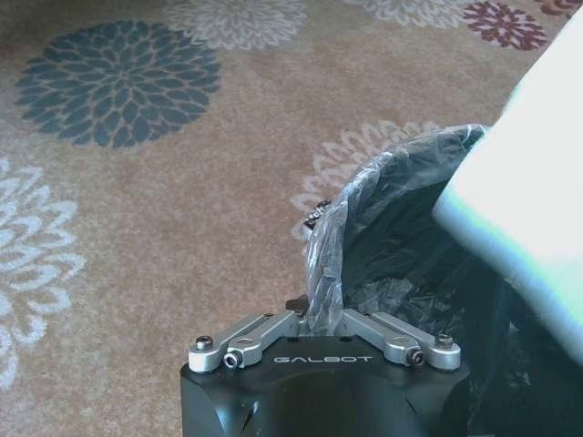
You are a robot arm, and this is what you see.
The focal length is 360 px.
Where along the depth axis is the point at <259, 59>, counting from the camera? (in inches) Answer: About 30.0in
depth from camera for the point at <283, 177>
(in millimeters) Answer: About 608mm
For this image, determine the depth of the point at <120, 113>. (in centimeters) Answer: About 65.1cm
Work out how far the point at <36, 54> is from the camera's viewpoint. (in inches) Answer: About 28.0in
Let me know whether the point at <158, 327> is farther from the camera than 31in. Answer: Nope
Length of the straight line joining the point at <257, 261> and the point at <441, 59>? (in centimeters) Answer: About 65.3cm
